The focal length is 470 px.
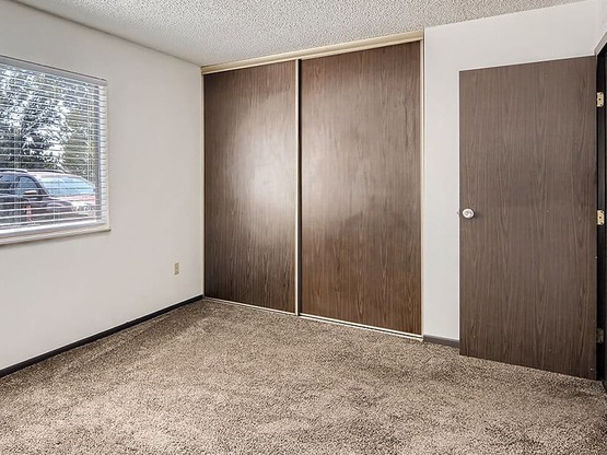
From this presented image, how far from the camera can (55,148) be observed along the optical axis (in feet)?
10.4

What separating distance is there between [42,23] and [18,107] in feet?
1.96

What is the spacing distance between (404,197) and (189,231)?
2.12m

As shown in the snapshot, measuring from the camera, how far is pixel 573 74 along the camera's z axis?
9.47ft

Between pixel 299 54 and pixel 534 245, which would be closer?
pixel 534 245

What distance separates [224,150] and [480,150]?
2.39 m

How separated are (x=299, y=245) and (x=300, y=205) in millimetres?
363

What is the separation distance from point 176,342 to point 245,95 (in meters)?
2.32

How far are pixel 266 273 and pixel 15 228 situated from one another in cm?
212

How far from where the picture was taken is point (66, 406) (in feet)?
8.10

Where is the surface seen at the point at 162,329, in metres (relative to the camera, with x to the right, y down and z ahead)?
(-1.16, 0.84, 3.78)

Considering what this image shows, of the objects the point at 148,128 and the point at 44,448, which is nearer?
the point at 44,448

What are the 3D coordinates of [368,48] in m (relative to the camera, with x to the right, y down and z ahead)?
(0.51, -1.43, 3.73)

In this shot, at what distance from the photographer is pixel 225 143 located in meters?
4.50

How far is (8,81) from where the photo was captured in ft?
9.29

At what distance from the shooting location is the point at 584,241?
2900mm

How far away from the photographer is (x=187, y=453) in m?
2.05

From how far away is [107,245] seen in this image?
360cm

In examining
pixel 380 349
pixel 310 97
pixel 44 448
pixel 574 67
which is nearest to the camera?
pixel 44 448

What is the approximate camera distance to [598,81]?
2835 millimetres

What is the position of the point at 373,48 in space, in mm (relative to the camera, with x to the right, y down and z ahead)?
(554, -1419, 3713)

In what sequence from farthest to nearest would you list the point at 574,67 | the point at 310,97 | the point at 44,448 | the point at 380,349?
the point at 310,97 → the point at 380,349 → the point at 574,67 → the point at 44,448

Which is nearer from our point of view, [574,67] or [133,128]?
[574,67]
